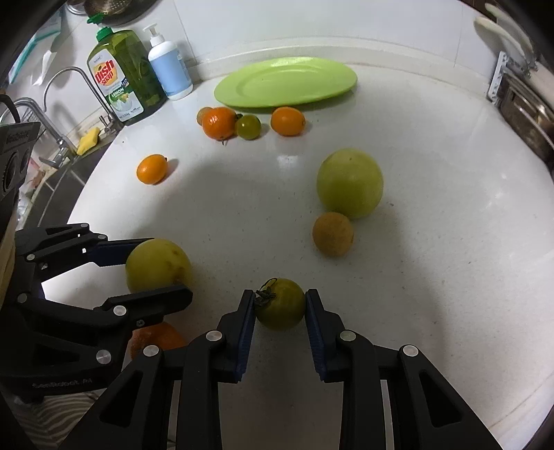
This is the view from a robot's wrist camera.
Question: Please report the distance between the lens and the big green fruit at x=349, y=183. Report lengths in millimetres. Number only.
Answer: 128

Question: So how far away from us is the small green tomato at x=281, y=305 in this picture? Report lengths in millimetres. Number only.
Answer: 103

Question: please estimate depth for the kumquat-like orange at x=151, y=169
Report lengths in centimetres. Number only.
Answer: 19.4

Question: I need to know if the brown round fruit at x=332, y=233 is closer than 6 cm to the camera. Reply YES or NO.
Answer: NO

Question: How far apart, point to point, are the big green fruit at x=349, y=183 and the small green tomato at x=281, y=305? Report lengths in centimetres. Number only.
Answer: 8.5

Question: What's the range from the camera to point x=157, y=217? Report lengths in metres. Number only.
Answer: 0.190

